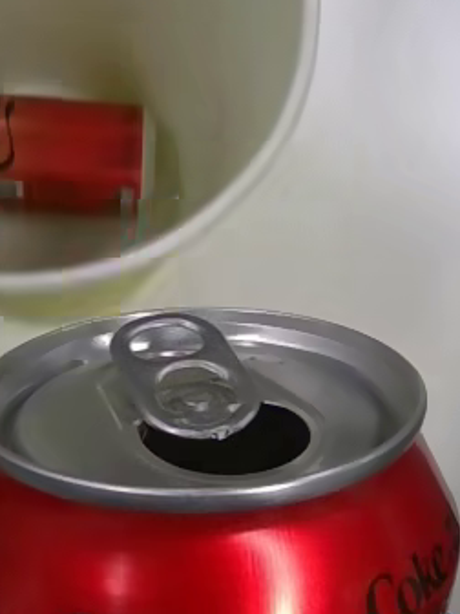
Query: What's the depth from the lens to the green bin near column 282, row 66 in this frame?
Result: The depth is 27.3 cm.
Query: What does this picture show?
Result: It shows the top of an opened red Coke can up close, with a pale round container holding a red object behind it.
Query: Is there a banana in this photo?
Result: No, there isn't.
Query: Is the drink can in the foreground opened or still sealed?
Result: The can in the foreground is opened.
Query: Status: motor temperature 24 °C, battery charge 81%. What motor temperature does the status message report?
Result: The reported motor temperature is 24 °C.
